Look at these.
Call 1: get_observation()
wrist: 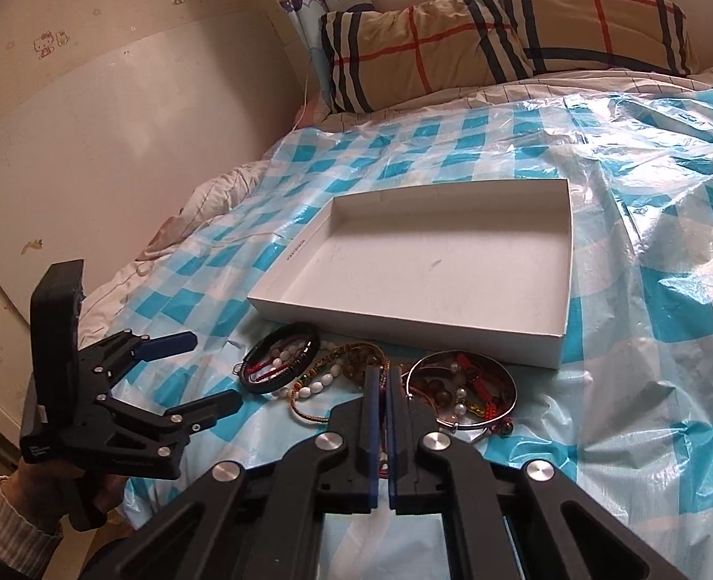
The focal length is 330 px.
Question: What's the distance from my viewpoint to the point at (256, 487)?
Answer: Approximately 6.8 cm

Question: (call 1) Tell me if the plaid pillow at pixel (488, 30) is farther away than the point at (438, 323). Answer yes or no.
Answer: Yes

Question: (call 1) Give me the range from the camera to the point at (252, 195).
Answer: Approximately 76.5 cm

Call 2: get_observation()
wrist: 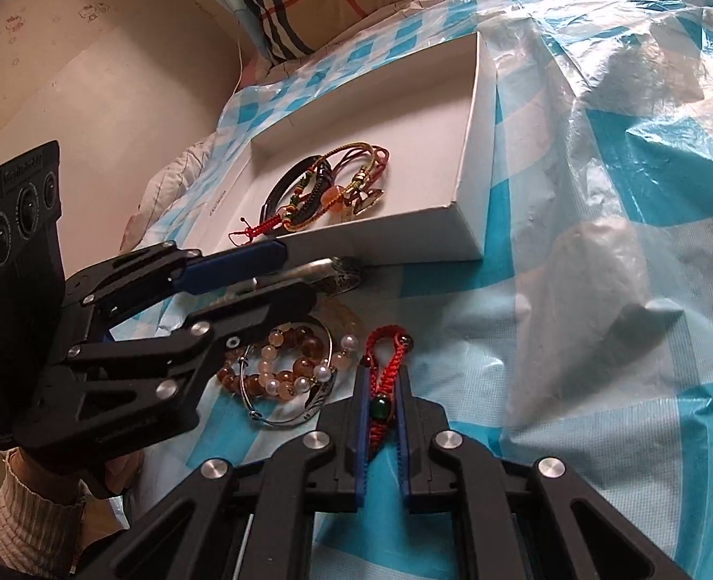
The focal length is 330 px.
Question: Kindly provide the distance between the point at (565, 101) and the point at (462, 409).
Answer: Approximately 13.2 cm

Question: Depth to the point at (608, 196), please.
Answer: Approximately 8.0 cm

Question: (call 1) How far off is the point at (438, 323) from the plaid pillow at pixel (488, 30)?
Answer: Approximately 90.8 cm

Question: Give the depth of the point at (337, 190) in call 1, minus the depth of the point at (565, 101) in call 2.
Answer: 45.5 cm

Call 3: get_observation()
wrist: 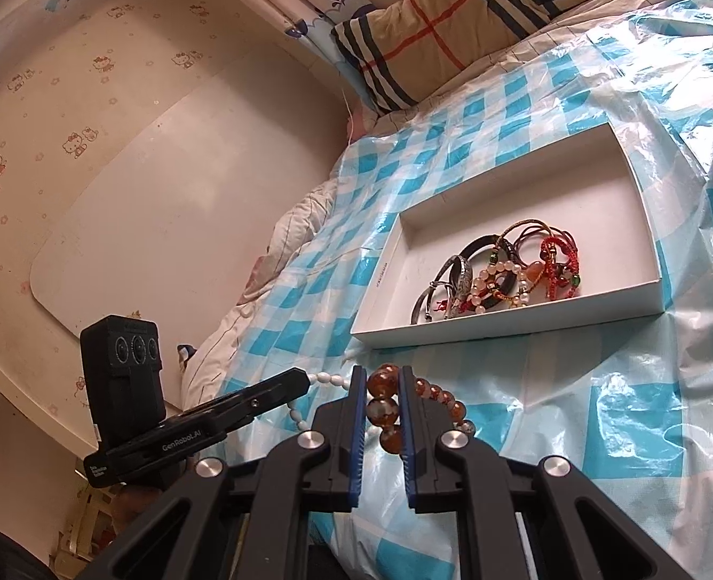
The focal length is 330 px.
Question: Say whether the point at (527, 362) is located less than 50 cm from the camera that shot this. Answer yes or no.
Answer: Yes

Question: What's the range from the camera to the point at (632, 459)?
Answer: Approximately 9.8 cm

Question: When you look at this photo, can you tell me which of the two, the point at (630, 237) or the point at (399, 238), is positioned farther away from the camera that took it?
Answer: The point at (399, 238)

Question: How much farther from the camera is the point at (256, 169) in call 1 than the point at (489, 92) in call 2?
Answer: 70.2 cm

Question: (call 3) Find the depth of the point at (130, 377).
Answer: Approximately 17.1 cm

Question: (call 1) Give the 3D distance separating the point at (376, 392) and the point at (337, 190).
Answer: Approximately 50.0 cm

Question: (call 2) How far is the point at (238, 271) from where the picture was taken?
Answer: Approximately 15.0 cm

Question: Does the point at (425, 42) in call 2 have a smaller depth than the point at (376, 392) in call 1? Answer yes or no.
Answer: No

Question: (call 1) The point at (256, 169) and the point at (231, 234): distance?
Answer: Approximately 37.7 cm

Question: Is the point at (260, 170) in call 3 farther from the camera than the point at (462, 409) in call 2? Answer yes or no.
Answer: Yes

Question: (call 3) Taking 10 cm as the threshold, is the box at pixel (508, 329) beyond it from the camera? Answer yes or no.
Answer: Yes

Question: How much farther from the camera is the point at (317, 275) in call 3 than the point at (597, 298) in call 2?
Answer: 50.6 cm

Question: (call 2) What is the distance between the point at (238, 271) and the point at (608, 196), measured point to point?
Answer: Approximately 15.6 cm

